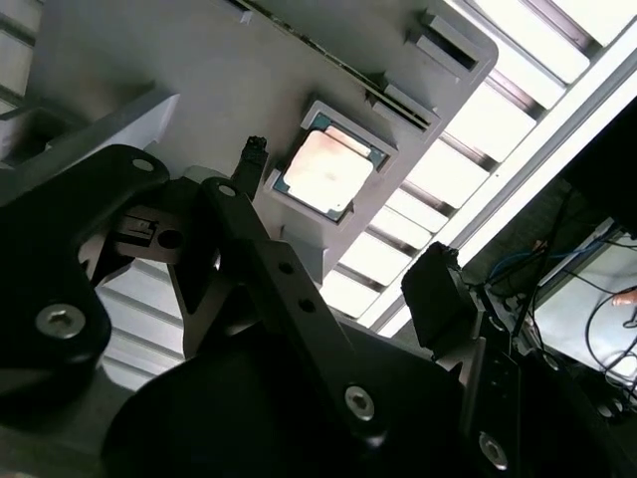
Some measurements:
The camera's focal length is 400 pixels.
I wonder if point (x=590, y=338) is further away from the camera than point (x=539, y=44). Return a boolean.
Answer:
true
point (x=313, y=206) further than 30 cm from cam
Return a boolean.
Answer:
false
Work out which of point (x=601, y=410) and point (x=545, y=269) is closer to the camera. Use a full sentence.
Answer:
Of point (x=601, y=410) and point (x=545, y=269), nearest the camera position is point (x=545, y=269).
depth from camera for point (x=605, y=164)
Tell me briefly.
Answer:
Point (x=605, y=164) sits 101.7 cm from the camera.
Estimate the distance between the camera and point (x=630, y=140). Use a full sentence.
Answer:
The estimated depth of point (x=630, y=140) from the camera is 98.5 cm.
